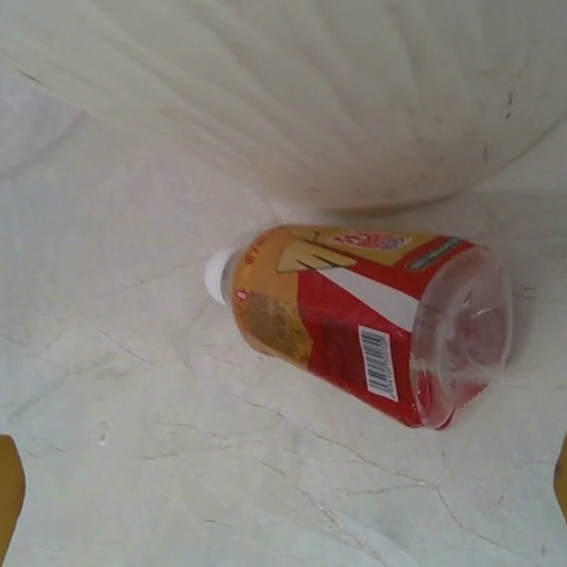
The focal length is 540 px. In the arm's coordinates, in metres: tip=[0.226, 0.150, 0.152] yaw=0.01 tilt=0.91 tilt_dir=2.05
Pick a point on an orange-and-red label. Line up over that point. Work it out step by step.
Orange-and-red label: pixel (323, 297)
Where the gripper would land: (472, 446)
Offset right in the image ~ -0.028 m
Offset up in the image ~ 0.048 m
Image right, in the arm's axes = (cos(yaw), sin(yaw)) = (cos(0.01), sin(0.01)) = (1.000, 0.010)
Image up, in the arm's axes = (-sin(yaw), cos(yaw)) = (-0.010, 1.000)
Move = offset right * image right + offset up * image up = -0.028 * (1.000, 0.010) + 0.048 * (-0.010, 1.000) = (-0.028, 0.048) m
Target = tip + move = (0.226, 0.150) + (-0.028, 0.048) = (0.198, 0.198) m
Length of the move = sqrt((-0.028)**2 + 0.048**2) = 0.056 m
Already lined up (within 0.02 m)? 0.056 >= 0.02, so no
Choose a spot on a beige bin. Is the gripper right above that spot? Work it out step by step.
Beige bin: pixel (350, 67)
Where the gripper would land: (472, 446)
Offset right in the image ~ 0.011 m (measured in the arm's xy plane; from this camera angle, the point appears left of the landing spot)
Offset up in the image ~ 0.087 m
Image right, in the arm's axes = (cos(yaw), sin(yaw)) = (cos(0.01), sin(0.01)) = (1.000, 0.010)
Image up, in the arm's axes = (-sin(yaw), cos(yaw)) = (-0.010, 1.000)
Move = offset right * image right + offset up * image up = 0.011 * (1.000, 0.010) + 0.087 * (-0.010, 1.000) = (0.010, 0.087) m
Target = tip + move = (0.226, 0.150) + (0.010, 0.087) = (0.236, 0.237) m
Length of the move = sqrt(0.010**2 + 0.087**2) = 0.088 m
Lined up (within 0.02 m)? 0.088 >= 0.02, so no
